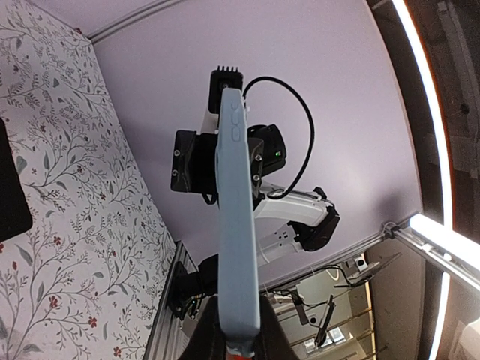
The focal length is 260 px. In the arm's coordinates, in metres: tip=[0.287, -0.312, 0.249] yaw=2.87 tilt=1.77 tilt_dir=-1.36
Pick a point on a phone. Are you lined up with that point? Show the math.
Phone: pixel (16, 217)
Going straight down, the gripper lands: left of the image
Error right in the image ≈ -0.112 m (as if seen from straight overhead; perspective puts the point's pixel right of the landing spot)
Error up in the image ≈ 0.117 m
Image right, in the arm's axes = (cos(yaw), sin(yaw)) = (cos(2.87), sin(2.87)) = (-0.963, 0.268)
Image up, in the arm's axes = (-sin(yaw), cos(yaw)) = (-0.268, -0.963)
Move = error right * image right + error up * image up = -0.112 * (-0.963, 0.268) + 0.117 * (-0.268, -0.963) = (0.076, -0.143) m
New position = tip + move = (0.287, -0.312) + (0.076, -0.143) = (0.363, -0.455) m
Length of the move = sqrt(0.076^2 + (-0.143)^2) = 0.162 m
Lined up (within 0.02 m)? 0.162 >= 0.02, so no
